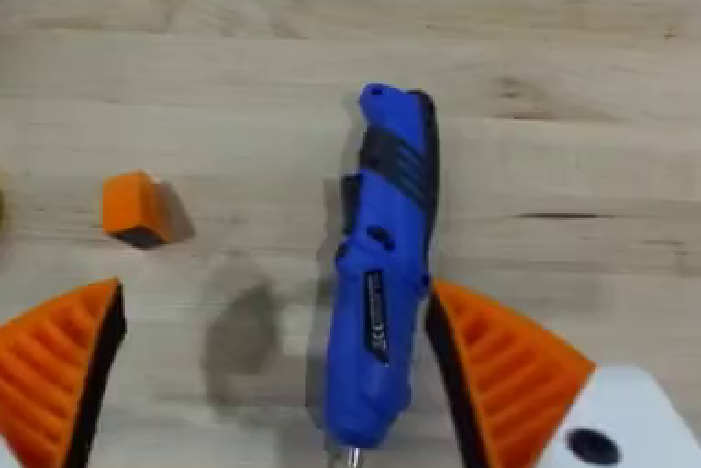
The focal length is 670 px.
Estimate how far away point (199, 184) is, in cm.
42.4
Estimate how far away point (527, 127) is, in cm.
42.4
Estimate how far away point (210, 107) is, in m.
0.428
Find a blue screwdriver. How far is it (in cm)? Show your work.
Position in the image: (389, 189)
Edges: (367, 448), (398, 91)
Apparent size = sqrt((398 - 367)^2 + (448 - 91)^2) = 358 px
True size ≈ 20.4 cm
Distance from the camera = focal length * true size / apparent size = 670 * 20.4 / 358 = 38.2 cm
